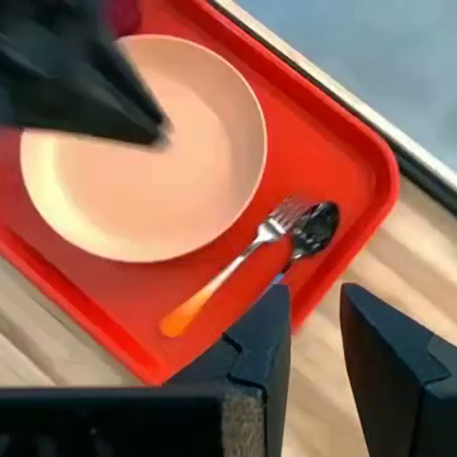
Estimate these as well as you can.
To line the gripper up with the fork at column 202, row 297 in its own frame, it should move 9.3 cm left and 16.2 cm down.
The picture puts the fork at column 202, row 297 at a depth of 43.1 cm.
